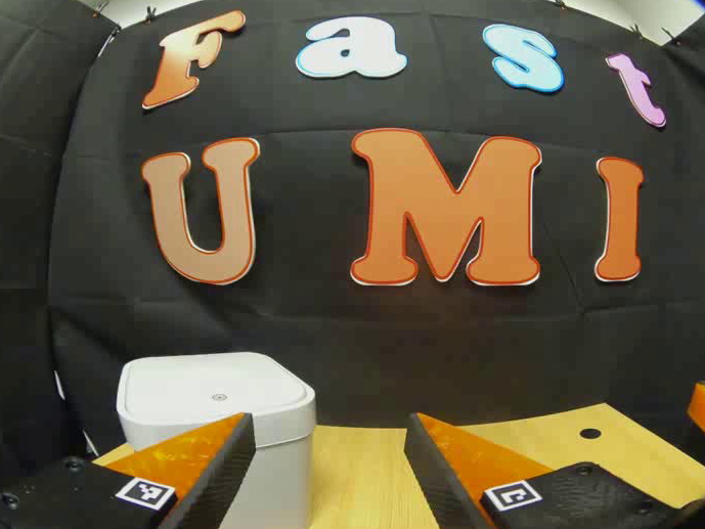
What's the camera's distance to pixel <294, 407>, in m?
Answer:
Approximately 0.296 metres.
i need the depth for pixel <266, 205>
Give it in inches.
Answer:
Approximately 23.7 inches.
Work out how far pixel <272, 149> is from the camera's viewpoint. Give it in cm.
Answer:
Approximately 59.1 centimetres.
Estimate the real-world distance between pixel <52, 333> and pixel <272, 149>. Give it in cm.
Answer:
Approximately 76.8 centimetres.
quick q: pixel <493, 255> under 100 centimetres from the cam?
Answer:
Yes.
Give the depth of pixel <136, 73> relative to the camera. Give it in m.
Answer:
Approximately 0.610 metres.
